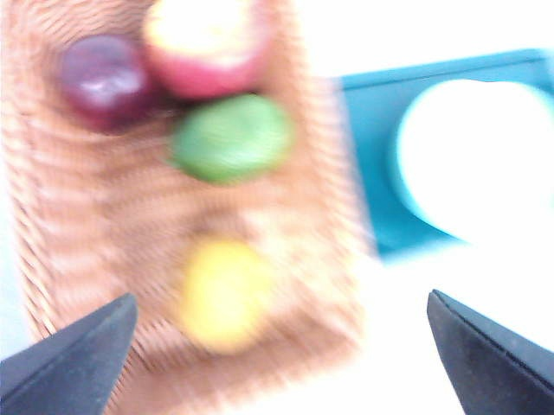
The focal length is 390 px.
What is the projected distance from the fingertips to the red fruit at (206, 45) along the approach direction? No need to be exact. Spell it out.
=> Six inches.
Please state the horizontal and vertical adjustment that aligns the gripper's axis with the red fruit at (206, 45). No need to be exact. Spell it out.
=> Two inches left, three inches up.
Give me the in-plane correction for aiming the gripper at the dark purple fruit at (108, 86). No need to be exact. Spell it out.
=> Four inches left, two inches up.
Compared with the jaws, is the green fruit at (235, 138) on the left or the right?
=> Left.
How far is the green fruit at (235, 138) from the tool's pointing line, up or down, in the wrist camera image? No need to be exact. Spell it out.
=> One inch up.
